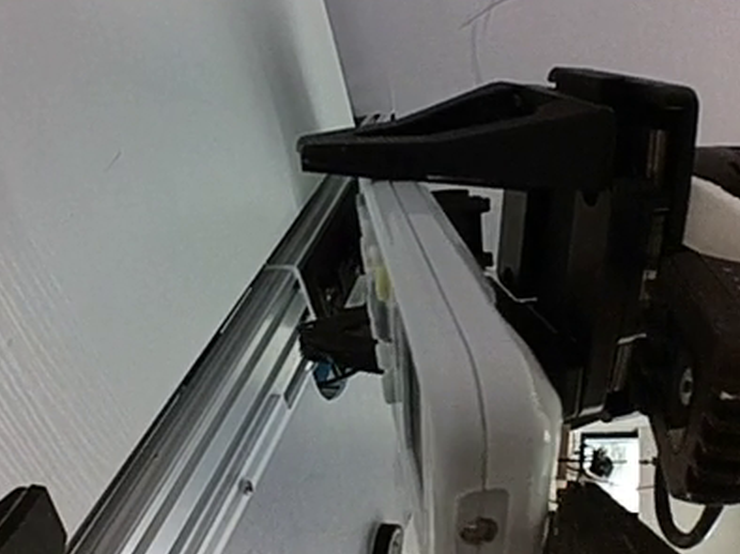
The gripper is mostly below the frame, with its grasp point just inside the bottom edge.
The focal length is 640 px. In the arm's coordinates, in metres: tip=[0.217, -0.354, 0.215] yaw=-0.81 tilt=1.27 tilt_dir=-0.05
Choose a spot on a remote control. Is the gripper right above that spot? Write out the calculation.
Remote control: at (464, 384)
Where the gripper would land: (304, 531)
Gap right in the image ≈ -0.003 m
Gap up in the image ≈ 0.024 m
Image right, in the arm's axes = (cos(yaw), sin(yaw)) = (cos(-0.81), sin(-0.81)) = (0.689, -0.724)
Image up, in the arm's axes = (-sin(yaw), cos(yaw)) = (0.724, 0.689)
Move = gap right × image right + gap up × image up = -0.003 × (0.689, -0.724) + 0.024 × (0.724, 0.689) = (0.015, 0.019) m
New position = tip + move = (0.217, -0.354) + (0.015, 0.019) = (0.232, -0.335) m
Distance to move = √(0.015² + 0.019²) = 0.024 m
Lined up (within 0.02 m)? 0.024 ≥ 0.02, so no
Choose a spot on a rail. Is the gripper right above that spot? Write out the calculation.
Rail: at (201, 410)
Where the gripper would land: (304, 531)
Gap right in the image ≈ 0.270 m (as if seen from straight overhead; perspective puts the point's pixel left of the landing spot)
Gap up in the image ≈ 0.002 m
Image right, in the arm's axes = (cos(yaw), sin(yaw)) = (cos(-0.81), sin(-0.81)) = (0.689, -0.724)
Image up, in the arm's axes = (-sin(yaw), cos(yaw)) = (0.724, 0.689)
Move = gap right × image right + gap up × image up = 0.270 × (0.689, -0.724) + 0.002 × (0.724, 0.689) = (0.187, -0.194) m
New position = tip + move = (0.217, -0.354) + (0.187, -0.194) = (0.404, -0.548) m
Distance to move = √(0.187² + (-0.194)²) = 0.269 m
Lined up (within 0.02 m)? 0.269 ≥ 0.02, so no
